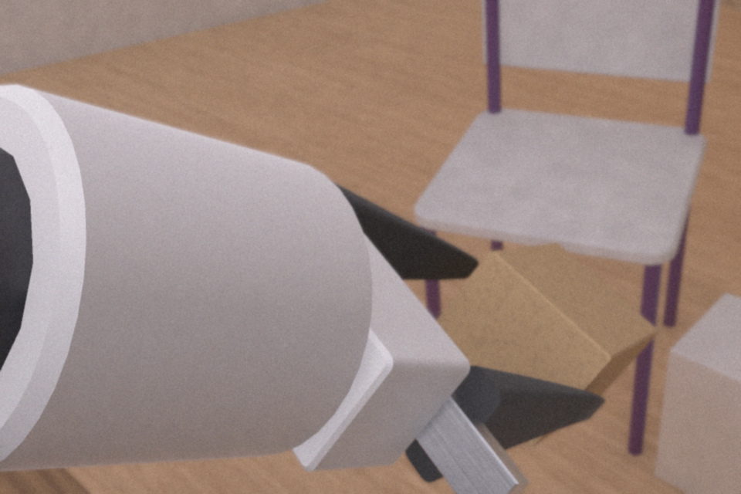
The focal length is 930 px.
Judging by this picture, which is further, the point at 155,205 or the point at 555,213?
the point at 555,213

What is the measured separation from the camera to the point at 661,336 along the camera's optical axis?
76.81 inches

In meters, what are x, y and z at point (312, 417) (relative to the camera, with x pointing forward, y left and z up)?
(0.208, 0.013, -0.038)

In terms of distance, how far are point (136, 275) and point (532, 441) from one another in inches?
7.18

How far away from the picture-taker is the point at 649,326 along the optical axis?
0.348 metres

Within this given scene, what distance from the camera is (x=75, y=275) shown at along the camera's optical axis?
15.4cm

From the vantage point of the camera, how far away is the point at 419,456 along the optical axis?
0.247m

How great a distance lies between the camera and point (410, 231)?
31.0 cm

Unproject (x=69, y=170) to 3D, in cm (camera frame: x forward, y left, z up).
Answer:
(15.9, 5.2, 1.3)

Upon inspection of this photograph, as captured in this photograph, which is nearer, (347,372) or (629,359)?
(347,372)

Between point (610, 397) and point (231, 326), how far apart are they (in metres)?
1.736

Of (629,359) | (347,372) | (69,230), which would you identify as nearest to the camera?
(69,230)

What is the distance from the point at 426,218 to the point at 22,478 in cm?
111.6

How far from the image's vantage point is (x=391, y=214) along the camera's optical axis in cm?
30.7

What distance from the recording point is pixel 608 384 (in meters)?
0.350

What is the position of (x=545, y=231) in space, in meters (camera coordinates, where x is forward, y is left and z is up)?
(1.500, -0.283, 0.024)

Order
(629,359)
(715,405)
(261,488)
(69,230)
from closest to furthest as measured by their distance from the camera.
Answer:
(69,230) → (629,359) → (715,405) → (261,488)

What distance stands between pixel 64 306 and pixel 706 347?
144.9 centimetres

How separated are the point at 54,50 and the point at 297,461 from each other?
2338 millimetres

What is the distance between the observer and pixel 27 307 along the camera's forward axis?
0.522 ft

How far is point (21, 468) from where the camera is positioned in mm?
174

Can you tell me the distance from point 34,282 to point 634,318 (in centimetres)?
24.3

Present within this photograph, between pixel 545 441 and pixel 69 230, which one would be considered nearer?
pixel 69 230
